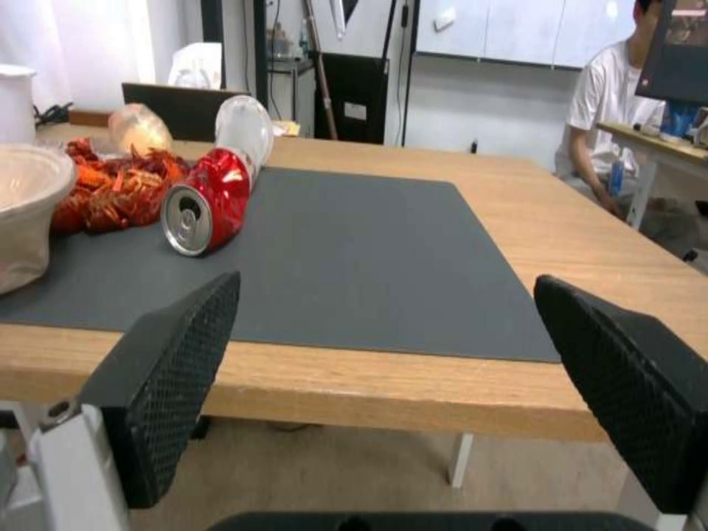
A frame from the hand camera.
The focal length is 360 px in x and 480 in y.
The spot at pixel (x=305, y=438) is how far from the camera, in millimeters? 1151
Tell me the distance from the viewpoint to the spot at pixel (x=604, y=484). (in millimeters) 1111
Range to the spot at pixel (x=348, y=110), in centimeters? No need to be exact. 271
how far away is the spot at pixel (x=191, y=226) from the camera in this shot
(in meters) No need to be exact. 0.34
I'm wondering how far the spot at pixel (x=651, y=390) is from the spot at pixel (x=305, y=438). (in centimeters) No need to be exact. 117
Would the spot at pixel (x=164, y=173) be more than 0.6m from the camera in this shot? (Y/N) N
